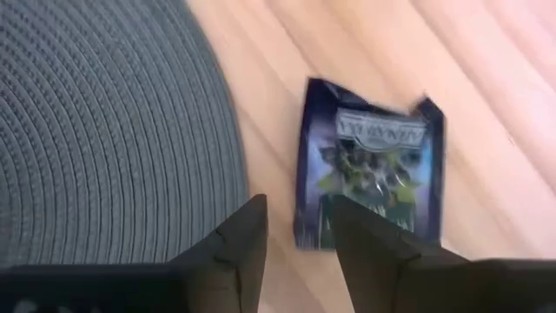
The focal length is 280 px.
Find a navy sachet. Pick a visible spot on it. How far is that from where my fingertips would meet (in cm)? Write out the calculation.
Where the fingertips would meet: at (302, 206), depth ≈ 10.9 cm
Navy sachet: at (369, 165), depth ≈ 11.7 cm
Forward = object depth - fingertip depth = 11.7 - 10.9 = 0.8 cm
Right of the fingertips ≈ 2.9 cm
Down from the fingertips ≈ -1.6 cm
Straight-line distance = sqrt(forward^2 + right^2 + down^2) = sqrt(0.8^2 + 2.9^2 + (-1.6)^2) = 3.4 cm
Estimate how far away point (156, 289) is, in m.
0.04
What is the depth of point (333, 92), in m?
0.11
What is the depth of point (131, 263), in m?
0.13
